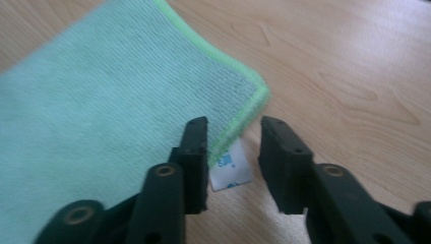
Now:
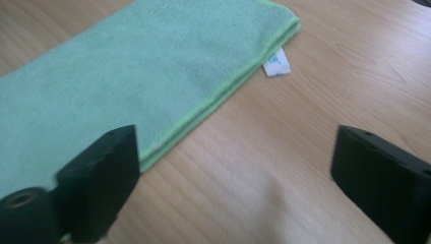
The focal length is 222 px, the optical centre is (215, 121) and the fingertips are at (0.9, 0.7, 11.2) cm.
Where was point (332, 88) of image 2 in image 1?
[320, 148]
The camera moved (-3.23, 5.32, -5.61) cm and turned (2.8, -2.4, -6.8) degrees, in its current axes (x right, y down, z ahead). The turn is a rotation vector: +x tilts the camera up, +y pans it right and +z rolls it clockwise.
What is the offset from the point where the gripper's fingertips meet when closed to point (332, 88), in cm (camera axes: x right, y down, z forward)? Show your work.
Match in image 1: (320, 148)
Lens distortion: small
Corrected for the turn = (320, 148) rotated by (-2.8, 2.4, 6.8) degrees = (328, 173)
Disparity in y = 173 − 88 = 85 px
Pixels from centre = 173 − 121 = 52 px
Depth = (focal length × move down − pixels from centre × move ahead) ÷ disparity = (222 × 5.32 − 52 × (-5.61)) ÷ 85 = (1181.04 − (-291.72)) ÷ 85 = 1472.76 ÷ 85 = 17.3 cm
Right of the camera ≈ 9.3 cm
Down from the camera ≈ -2.6 cm
From the fingertips = (right, down, depth) − fingertips = (9.3, -2.6, 17.3) − (0.9, 0.7, 11.2) = (8.4, -3.3, 6.1) cm
Is that point where the fingertips would close? no
